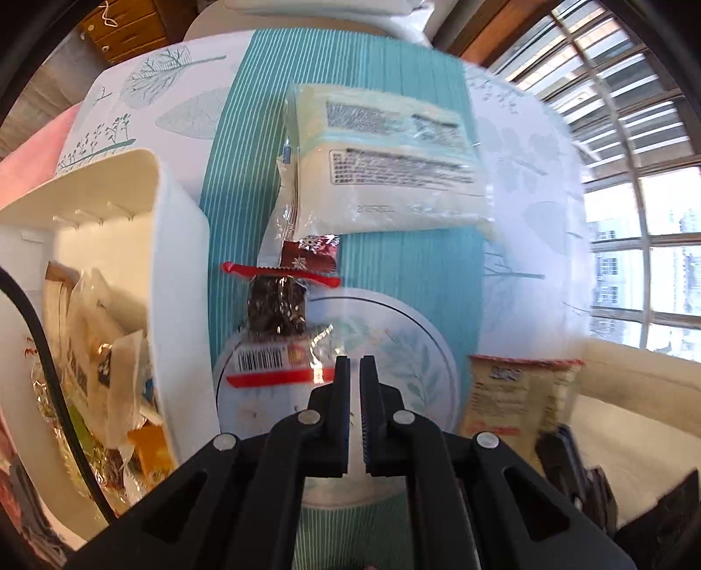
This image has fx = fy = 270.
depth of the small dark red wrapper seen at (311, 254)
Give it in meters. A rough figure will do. 0.17
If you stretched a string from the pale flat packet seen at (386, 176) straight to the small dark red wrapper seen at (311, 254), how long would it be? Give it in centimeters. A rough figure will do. 7
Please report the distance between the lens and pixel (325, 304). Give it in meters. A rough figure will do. 0.19
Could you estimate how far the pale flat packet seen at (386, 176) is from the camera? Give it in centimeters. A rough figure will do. 15
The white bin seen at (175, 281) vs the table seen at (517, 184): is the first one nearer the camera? Yes.
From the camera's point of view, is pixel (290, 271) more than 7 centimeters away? Yes.
